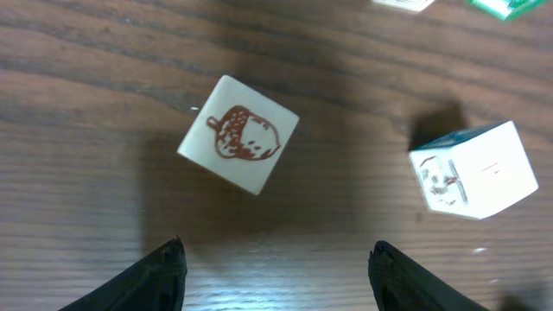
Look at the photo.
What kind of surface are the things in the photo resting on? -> They are on a dark brown surface with a wood grain.
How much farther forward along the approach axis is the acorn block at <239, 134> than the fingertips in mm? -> 16
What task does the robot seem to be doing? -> Reaching to pick up a small block.
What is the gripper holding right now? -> Nothing, its fingers are empty.
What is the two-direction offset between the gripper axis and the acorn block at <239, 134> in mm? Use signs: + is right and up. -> (-12, +38)
